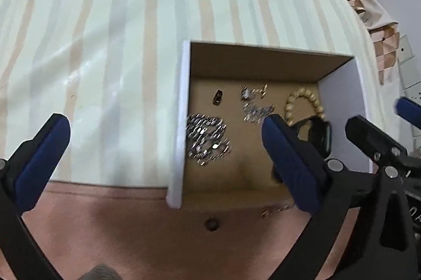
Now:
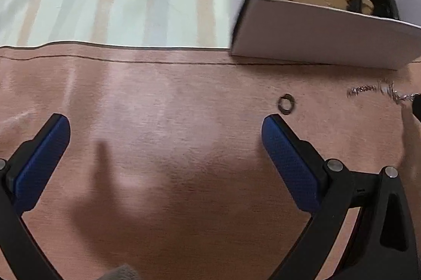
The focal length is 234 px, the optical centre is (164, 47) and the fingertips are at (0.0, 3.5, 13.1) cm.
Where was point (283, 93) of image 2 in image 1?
[210, 218]
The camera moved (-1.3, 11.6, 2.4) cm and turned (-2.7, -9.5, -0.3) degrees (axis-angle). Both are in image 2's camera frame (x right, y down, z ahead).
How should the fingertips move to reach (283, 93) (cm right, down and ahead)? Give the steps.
Same point in image 1: (210, 218)
Lens distortion: too large to triangulate
Depth by eye ≈ 14.3 cm
Right of the camera ≈ 8.1 cm
Down from the camera ≈ 3.2 cm
From the fingertips = (right, down, depth) - fingertips = (8.1, 3.2, 14.3) - (0.0, 3.5, 13.1) = (8.1, -0.3, 1.2) cm
Between the fingers? no
